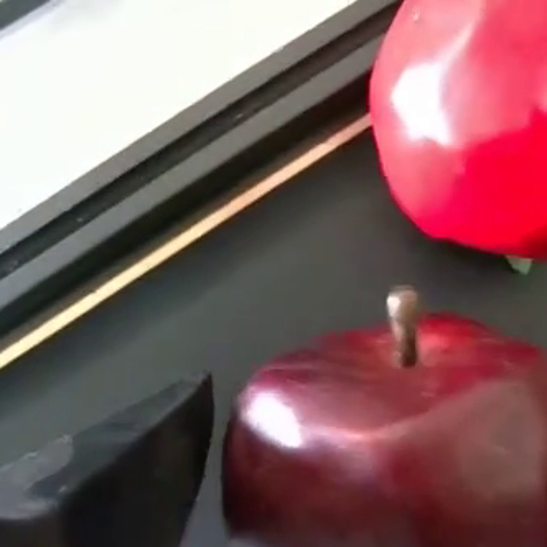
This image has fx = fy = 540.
Would the dark red apple at (411, 445) be cut away before the middle if you cropped the photo bit by bit from its right side?
1. yes
2. no
1. yes

If you stood in front of the camera looking at it, would the bright red pepper at (546, 114) be on your left?
1. no
2. yes
2. yes

Someone directly behind the camera, looking where it looks, wants to face the bright red pepper at (546, 114). Should they turn left or right?
1. left
2. right
2. right

Suppose a camera move to centre the dark red apple at (411, 445) is too small. Which side of centre will the dark red apple at (411, 445) still be on, left or right?
1. left
2. right
2. right

